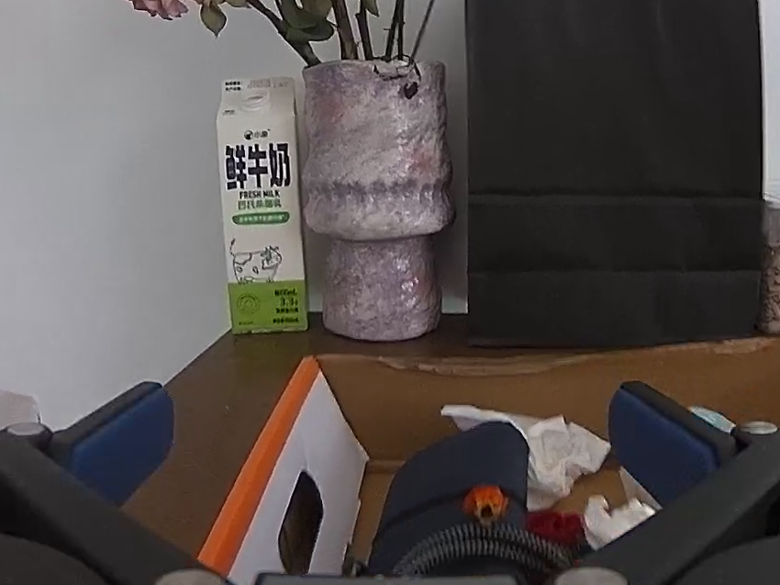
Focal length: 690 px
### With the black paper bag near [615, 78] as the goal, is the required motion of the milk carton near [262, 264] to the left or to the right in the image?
Right.

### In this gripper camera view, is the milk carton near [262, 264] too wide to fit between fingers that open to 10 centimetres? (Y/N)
N.

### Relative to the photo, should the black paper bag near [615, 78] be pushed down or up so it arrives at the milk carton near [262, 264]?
Down.

